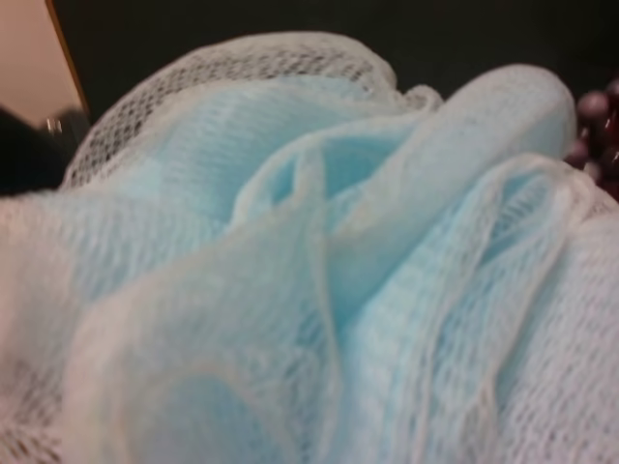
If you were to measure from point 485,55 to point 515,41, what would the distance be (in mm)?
25

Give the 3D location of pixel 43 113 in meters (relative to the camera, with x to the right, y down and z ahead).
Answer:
(-0.248, -0.110, 0.551)

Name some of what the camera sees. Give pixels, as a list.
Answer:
- pouf [319, 270]

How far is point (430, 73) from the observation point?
469mm

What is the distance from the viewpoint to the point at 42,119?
1.802 ft

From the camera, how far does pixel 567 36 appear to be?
1.460 feet

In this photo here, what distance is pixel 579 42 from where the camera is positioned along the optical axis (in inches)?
17.40

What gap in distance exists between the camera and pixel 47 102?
1.812 feet

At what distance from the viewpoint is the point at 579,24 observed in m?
0.443

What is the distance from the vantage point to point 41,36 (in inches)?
22.58

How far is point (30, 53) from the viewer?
57.1cm

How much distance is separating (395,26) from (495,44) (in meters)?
0.080

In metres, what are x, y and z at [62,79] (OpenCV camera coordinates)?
(-0.232, -0.143, 0.555)
